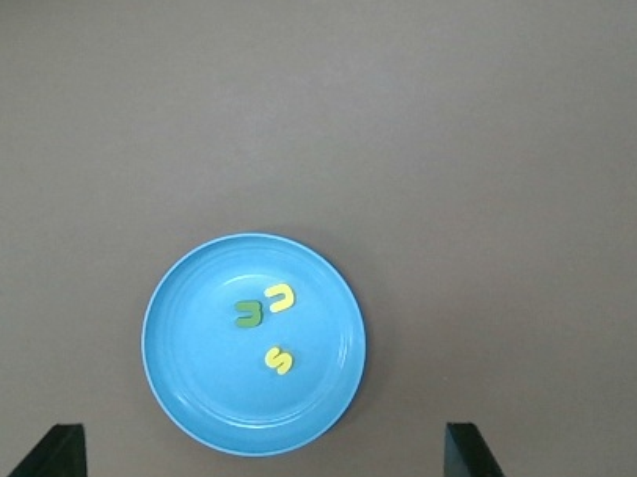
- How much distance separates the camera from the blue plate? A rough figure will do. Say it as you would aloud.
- five hundred fifty-one millimetres
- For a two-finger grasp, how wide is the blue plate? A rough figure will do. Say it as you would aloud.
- one hundred ninety-eight millimetres
